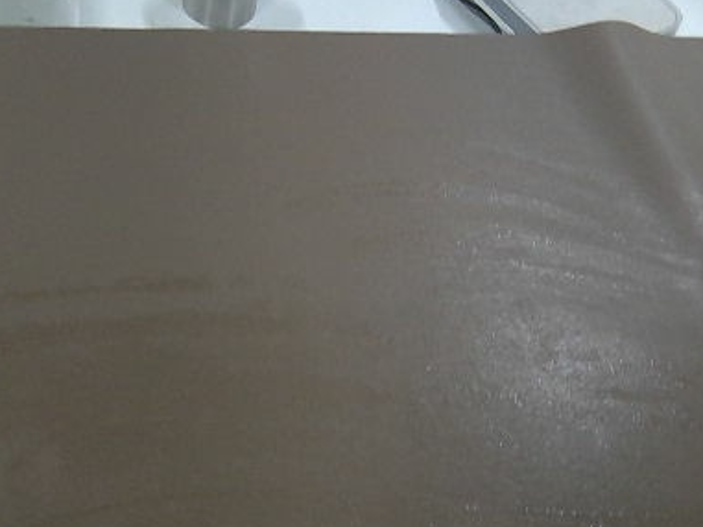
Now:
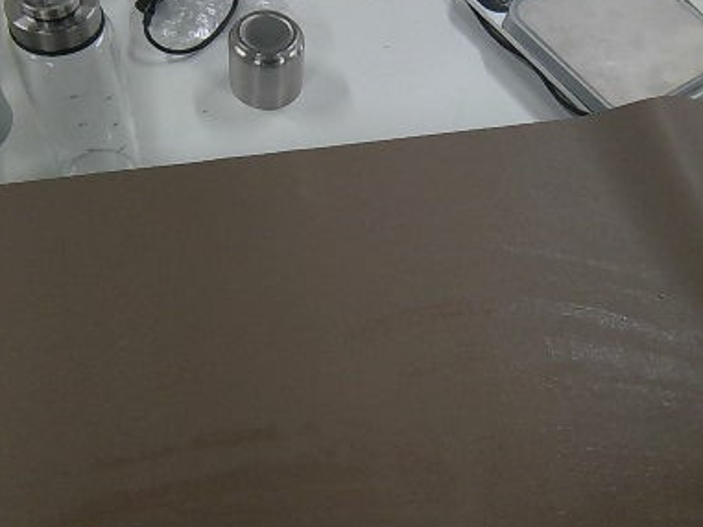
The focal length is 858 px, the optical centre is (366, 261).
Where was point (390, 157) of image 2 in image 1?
[343, 48]
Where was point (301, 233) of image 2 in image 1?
[247, 104]
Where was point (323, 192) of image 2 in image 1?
[273, 71]
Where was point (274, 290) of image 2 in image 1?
[214, 152]
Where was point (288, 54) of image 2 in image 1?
out of view
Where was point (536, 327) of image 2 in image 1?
[484, 212]
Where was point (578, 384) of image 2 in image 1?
[524, 268]
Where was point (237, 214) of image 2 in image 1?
[181, 80]
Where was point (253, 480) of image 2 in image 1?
[178, 325]
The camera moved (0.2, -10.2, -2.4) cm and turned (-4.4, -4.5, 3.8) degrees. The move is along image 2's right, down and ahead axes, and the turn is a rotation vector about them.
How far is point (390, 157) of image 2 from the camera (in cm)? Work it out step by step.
In image 1: (343, 48)
Lens distortion: small
With the camera's turn undone = (343, 48) rotated by (4.4, 4.5, -3.8) degrees = (394, -24)
Disparity in y = -24 - 157 = -181 px
Pixels from centre = -24 - 261 = -285 px
Depth = (focal length * move down - pixels from centre * move ahead) / disparity = (858 * (-10.2) - (-285) * (-2.4)) / (-181) = (-8751.6 - 684) / (-181) = -9435.6 / (-181) = 52.1 cm
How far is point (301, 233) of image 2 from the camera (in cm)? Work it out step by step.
In image 1: (247, 104)
Lens distortion: small
With the camera's turn undone = (247, 104) rotated by (4.4, 4.5, -3.8) degrees = (301, 43)
Disparity in y = 43 - 233 = -190 px
Pixels from centre = 43 - 261 = -218 px
Depth = (focal length * move down - pixels from centre * move ahead) / disparity = (858 * (-10.2) - (-218) * (-2.4)) / (-190) = (-8751.6 - 523.2) / (-190) = -9274.8 / (-190) = 48.8 cm
